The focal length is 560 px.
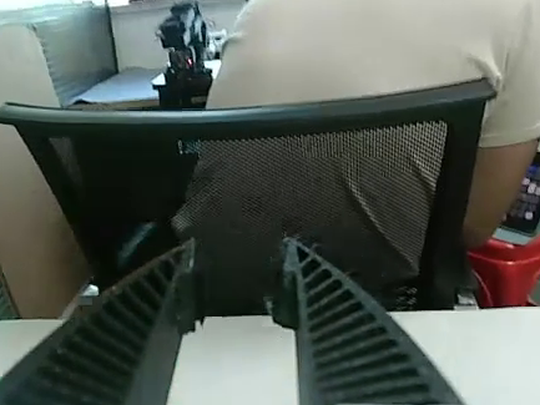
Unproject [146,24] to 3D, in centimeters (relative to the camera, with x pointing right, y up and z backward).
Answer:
(-49.7, 71.8, -221.3)

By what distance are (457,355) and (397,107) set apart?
225 mm

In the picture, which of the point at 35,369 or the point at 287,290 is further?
the point at 287,290

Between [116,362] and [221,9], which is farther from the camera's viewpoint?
[221,9]

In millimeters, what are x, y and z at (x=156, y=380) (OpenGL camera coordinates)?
(-21, -33, -104)

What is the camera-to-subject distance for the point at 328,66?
65.0 cm

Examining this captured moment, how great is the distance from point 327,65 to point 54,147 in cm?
32.1

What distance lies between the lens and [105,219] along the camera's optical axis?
2.182 ft

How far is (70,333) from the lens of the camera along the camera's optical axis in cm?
9.8

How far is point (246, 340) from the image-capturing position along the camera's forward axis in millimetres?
483

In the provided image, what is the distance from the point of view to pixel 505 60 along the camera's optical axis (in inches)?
25.06

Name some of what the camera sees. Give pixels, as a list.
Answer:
- black mesh chair (322, 190)

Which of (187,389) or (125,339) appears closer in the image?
(125,339)

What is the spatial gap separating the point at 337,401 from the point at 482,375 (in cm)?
38.3

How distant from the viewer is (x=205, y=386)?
1.421 ft

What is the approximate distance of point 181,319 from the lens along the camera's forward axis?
0.404 feet

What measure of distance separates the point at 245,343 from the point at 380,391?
15.77 inches

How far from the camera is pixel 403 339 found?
0.106 metres
